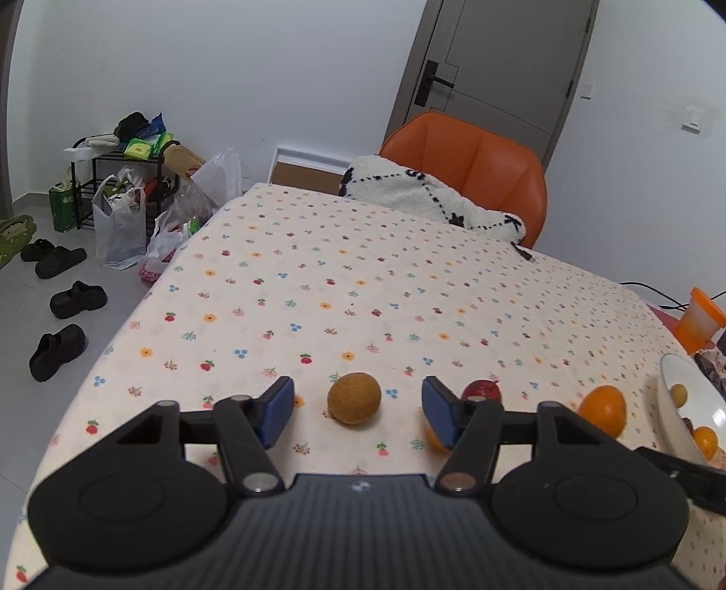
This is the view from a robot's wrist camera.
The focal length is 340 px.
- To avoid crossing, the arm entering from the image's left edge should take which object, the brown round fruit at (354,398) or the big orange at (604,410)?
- The brown round fruit
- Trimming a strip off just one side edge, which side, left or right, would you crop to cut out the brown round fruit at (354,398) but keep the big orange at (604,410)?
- Left
